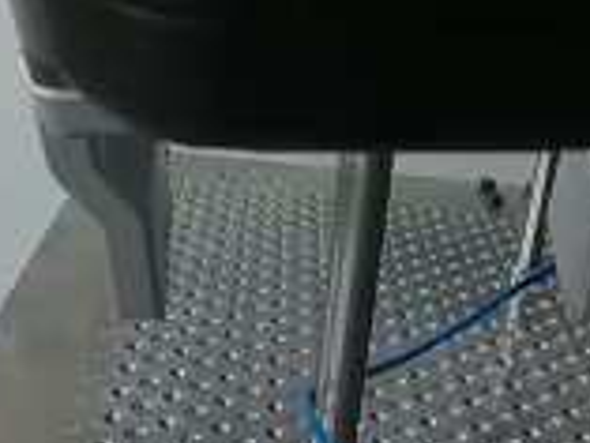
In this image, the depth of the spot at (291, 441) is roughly 0.419m.
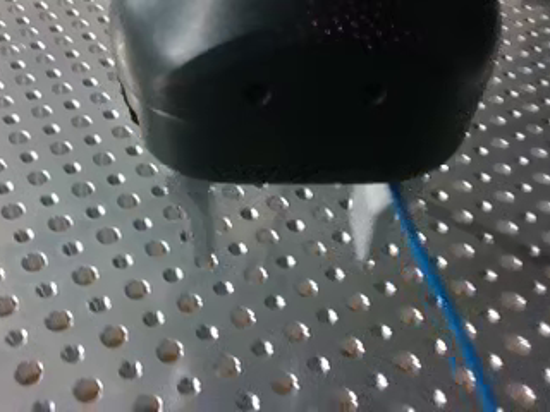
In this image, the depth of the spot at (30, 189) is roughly 0.213m.
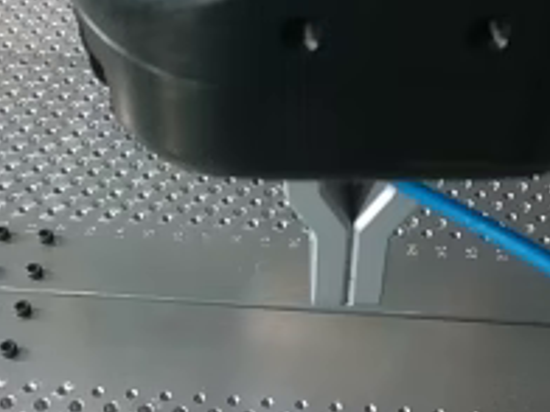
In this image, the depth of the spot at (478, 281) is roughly 0.556m.
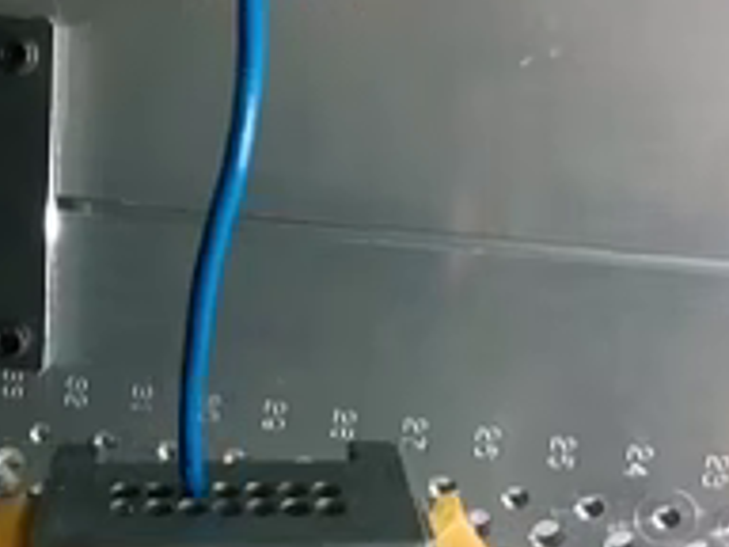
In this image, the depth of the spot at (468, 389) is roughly 0.322m.
